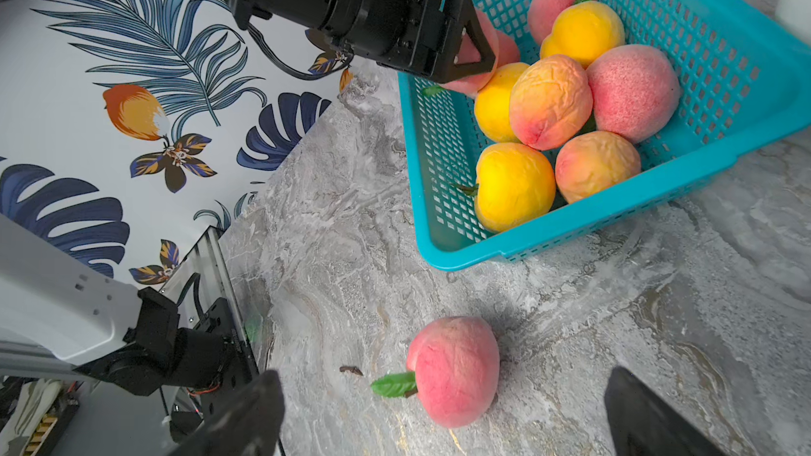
to get to the basket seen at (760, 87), which way does the gripper go and how far on each axis
(in cm)
right: 19.6; up: 5.6; forward: 15.4

For the green leaf seen at (392, 385), what's the left/right correction for the gripper (cm)?
left: 4.4

I need the approach-axis distance from the fingertips to the green leaf seen at (392, 385). (in cm) Just the number.
10.4

